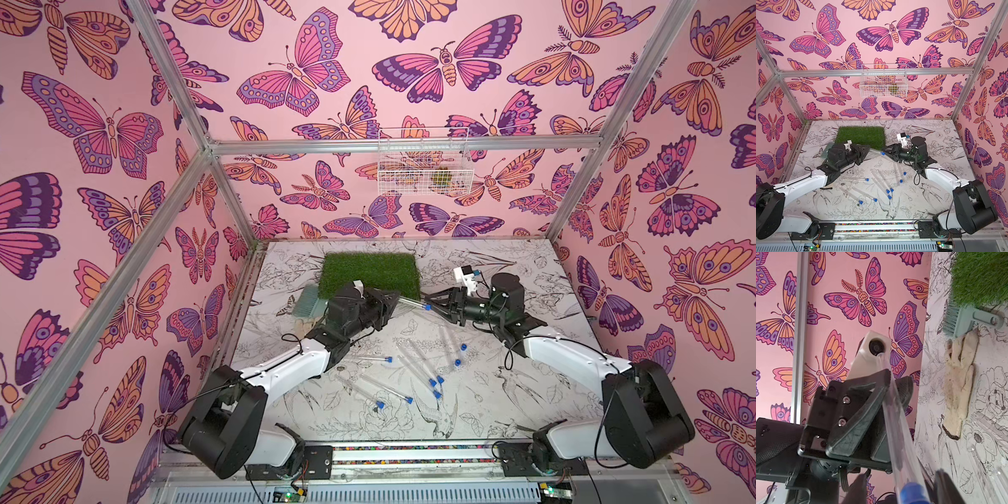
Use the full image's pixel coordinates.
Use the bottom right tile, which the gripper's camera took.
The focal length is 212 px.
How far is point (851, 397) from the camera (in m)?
0.202
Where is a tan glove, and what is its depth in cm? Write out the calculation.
Pixel: (960, 380)
Edge pixels: (949, 436), (963, 335)
Span in pixels = √((963 - 949)² + (436 - 335)²) = 102 px
Actual span ≈ 20.8 cm
Depth = focal length · actual span / span in pixels = 212 · 20.8 / 102 = 43.2 cm
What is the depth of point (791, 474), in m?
0.244
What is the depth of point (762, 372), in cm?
67.4
